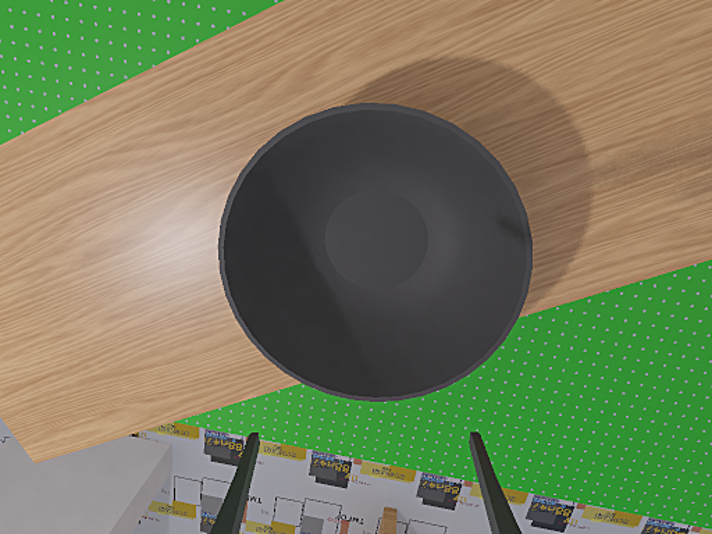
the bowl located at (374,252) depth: 276 mm.
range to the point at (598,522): 1367 mm.
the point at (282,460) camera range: 1412 mm.
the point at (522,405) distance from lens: 306 mm.
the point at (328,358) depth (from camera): 267 mm.
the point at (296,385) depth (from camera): 319 mm.
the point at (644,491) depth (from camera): 319 mm.
